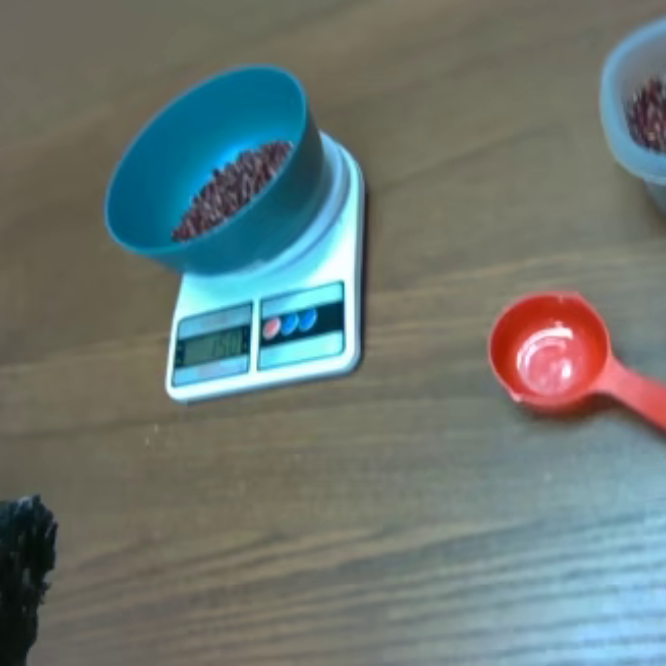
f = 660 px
What advance is still needed to bring the fingertips level with the small red plastic scoop (millimetres)? Answer in a sentence.
Looking down the gripper's axis, the fingertips are behind the small red plastic scoop by 243 millimeters.
How far must you still advance to be level with the scale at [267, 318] (millimetres)? Answer in a sentence.
Only counting the approach direction, the scale is forward of the fingertip plane by 348 millimeters.
Could you tell me how far to the left or right the small red plastic scoop is from the fingers (millimetres)? Answer in a sentence.
The lateral offset of the small red plastic scoop from the gripper fingertips is 97 millimeters to the right.
